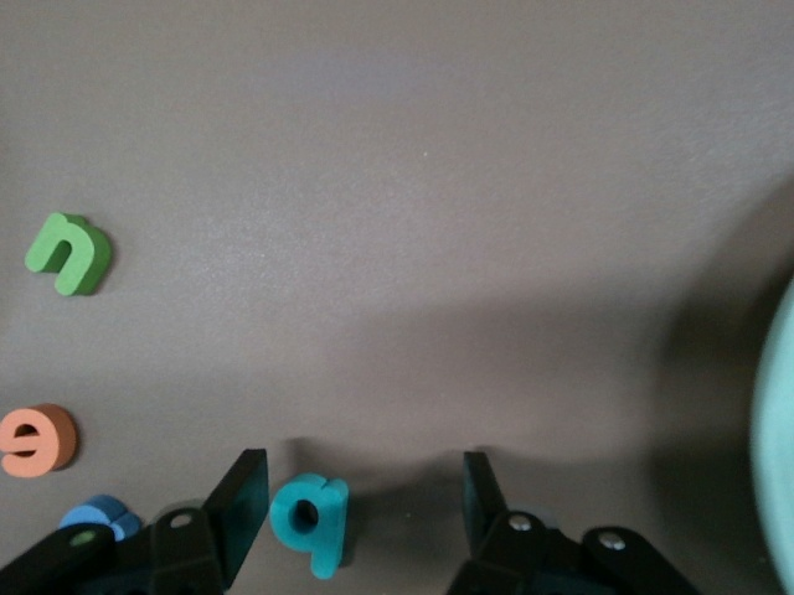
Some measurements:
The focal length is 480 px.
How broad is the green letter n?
roughly 1.0 inches
